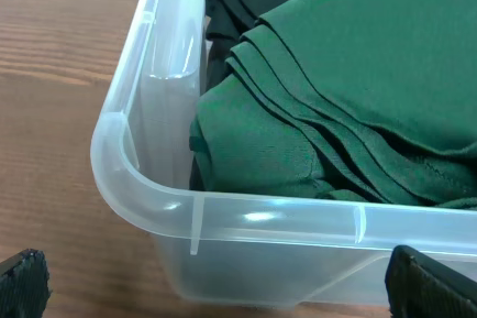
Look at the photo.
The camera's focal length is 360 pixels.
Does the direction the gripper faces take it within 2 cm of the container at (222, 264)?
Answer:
No
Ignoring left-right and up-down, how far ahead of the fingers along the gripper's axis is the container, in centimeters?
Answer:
4.4
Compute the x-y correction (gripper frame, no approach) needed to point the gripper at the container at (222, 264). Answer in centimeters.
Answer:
right by 0.7, then down by 4.3
